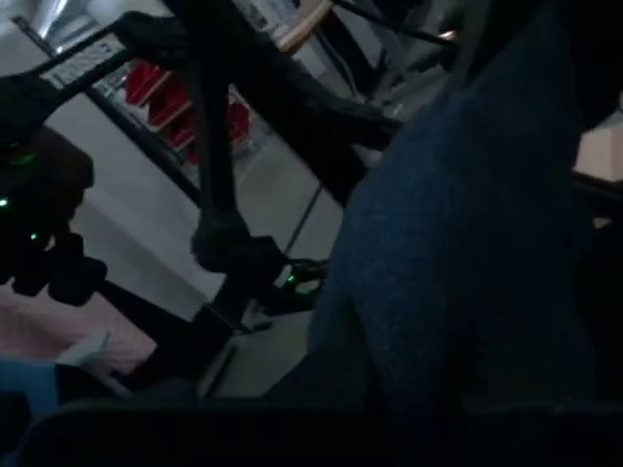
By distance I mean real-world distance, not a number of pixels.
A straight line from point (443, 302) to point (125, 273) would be 7.2 ft long.
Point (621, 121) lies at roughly 1.4 ft from the camera.
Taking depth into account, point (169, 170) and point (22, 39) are 2.9 ft apart.
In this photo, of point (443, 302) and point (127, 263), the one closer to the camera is point (443, 302).
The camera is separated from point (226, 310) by 7.6 ft.
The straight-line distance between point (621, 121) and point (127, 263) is 6.7 ft.
